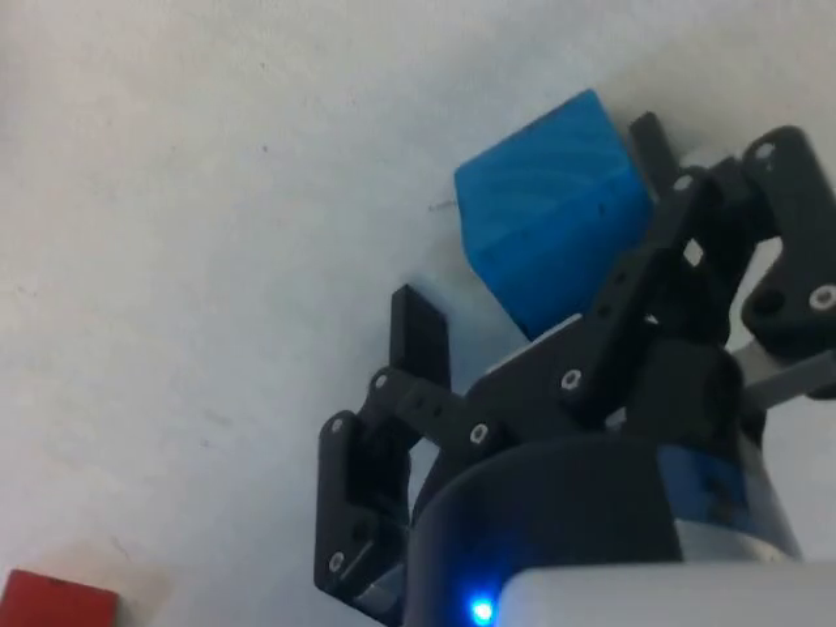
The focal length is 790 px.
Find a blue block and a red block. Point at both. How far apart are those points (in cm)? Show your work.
Blue block: at (553, 201), depth ~ 20.9 cm
Red block: at (35, 601), depth ~ 36.4 cm
Difference in the image plane ~ 26.3 cm
Depth difference = 36.4 - 20.9 = 15.5 cm
Total distance = sqrt(difference in the image plane**2 + depth difference**2) = sqrt(26.3**2 + 15.5**2) = 30.5 cm
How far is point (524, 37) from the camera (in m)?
0.226
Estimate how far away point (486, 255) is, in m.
0.213
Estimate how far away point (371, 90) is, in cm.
23.3
